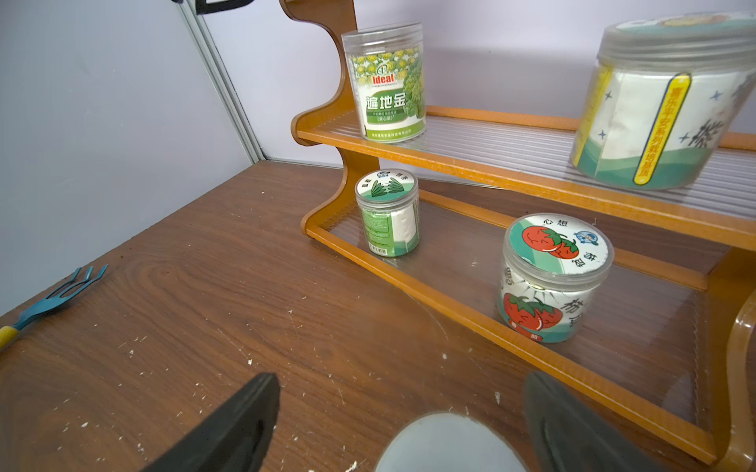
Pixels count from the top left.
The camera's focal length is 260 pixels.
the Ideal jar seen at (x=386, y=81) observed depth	27 cm
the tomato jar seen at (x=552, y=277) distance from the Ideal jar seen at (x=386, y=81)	23 cm
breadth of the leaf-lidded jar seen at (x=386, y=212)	7 cm
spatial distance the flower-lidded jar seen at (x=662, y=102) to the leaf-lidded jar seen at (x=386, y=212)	24 cm
